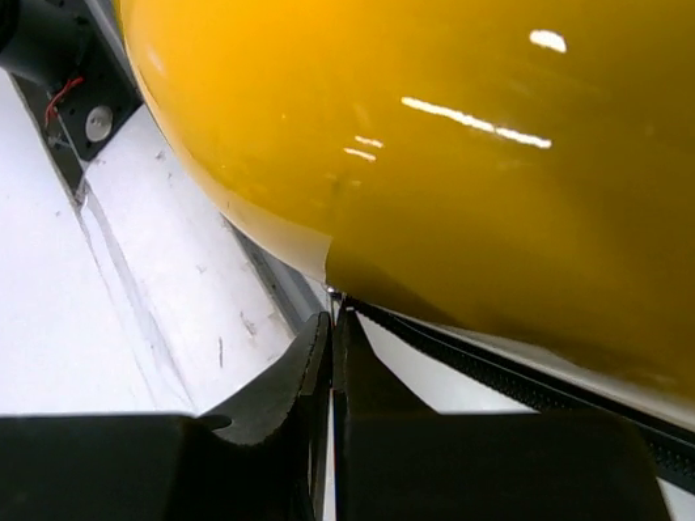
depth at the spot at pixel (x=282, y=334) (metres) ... 0.310
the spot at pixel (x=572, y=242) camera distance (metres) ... 0.070
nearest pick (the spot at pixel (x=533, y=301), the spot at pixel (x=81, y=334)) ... spot at pixel (x=533, y=301)
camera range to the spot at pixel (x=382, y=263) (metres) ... 0.093
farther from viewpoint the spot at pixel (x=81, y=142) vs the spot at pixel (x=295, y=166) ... spot at pixel (x=81, y=142)
